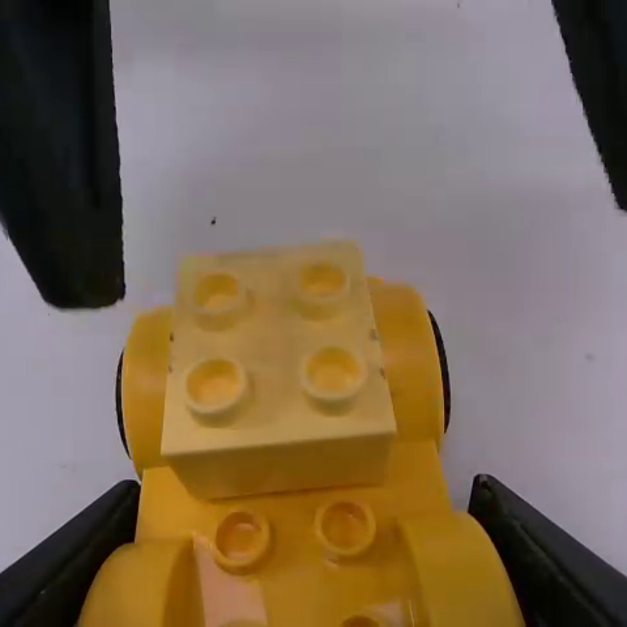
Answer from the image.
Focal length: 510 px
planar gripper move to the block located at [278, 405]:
0 cm left / 3 cm up.
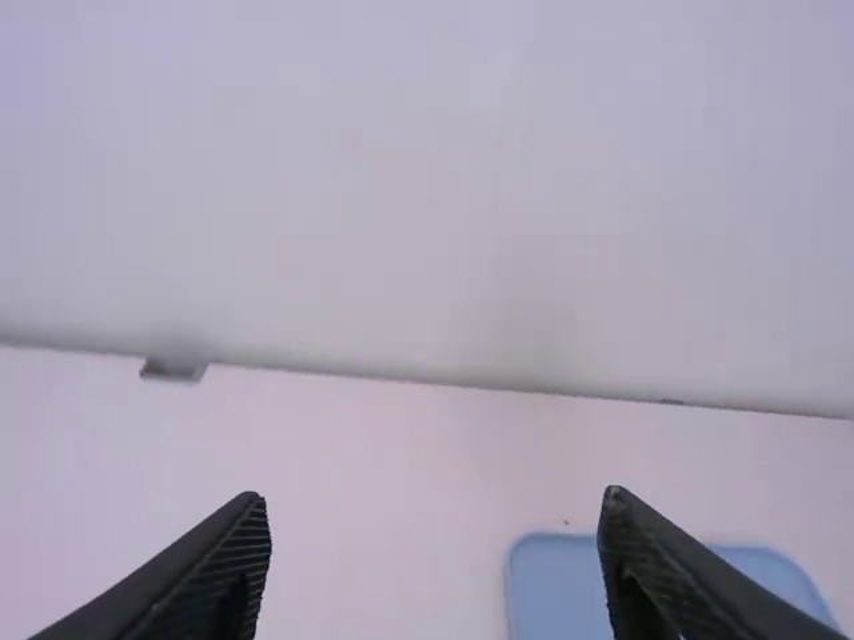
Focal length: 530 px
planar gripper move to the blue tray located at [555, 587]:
10 cm right / 31 cm down.
